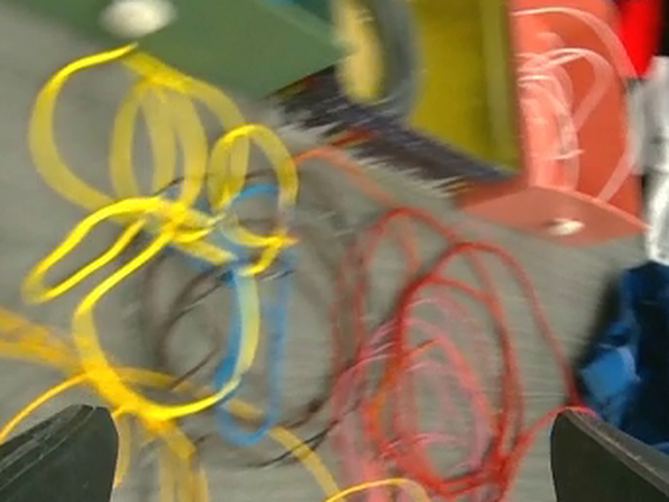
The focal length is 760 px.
What distance separates the orange tray at column 561, row 84 from the camera? -> 66.9 centimeters
Camera-to-spot at pixel column 596, row 26 range? -> 65.3 centimeters
Of the two, the spot at pixel column 439, row 336 and the spot at pixel column 101, row 0, which one is farther back? -> The spot at pixel column 439, row 336
If I'm looking through this camera, how far away is the spot at pixel column 474, row 208? -> 51.1 centimeters
How far back from the lens is the spot at pixel column 419, row 262? -> 46.9 centimeters
Report the depth value at the spot at pixel column 491, row 287. -> 52.9 centimeters
